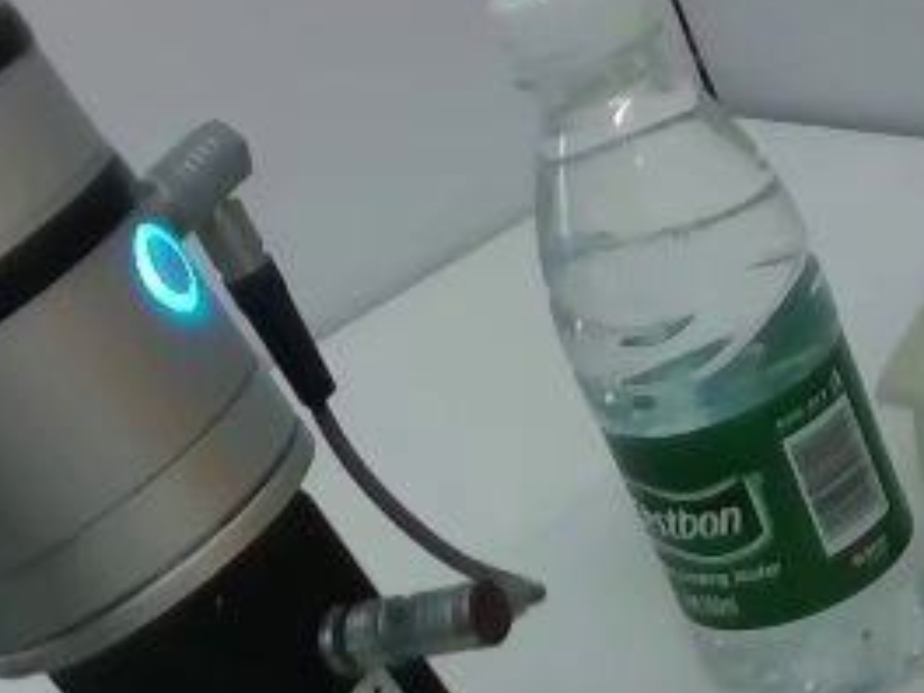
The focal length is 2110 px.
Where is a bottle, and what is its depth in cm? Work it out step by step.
Position in the image: (698, 316)
Edges: (579, 378), (824, 282)
Size in the image = sqrt((824 - 579)^2 + (378 - 282)^2) = 263 px
Actual size ≈ 5.7 cm
Depth = focal length * actual size / size in the image = 2110 * 5.7 / 263 = 45.7 cm
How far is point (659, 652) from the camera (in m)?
0.562
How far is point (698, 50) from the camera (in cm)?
92.6
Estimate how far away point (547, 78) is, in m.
0.438
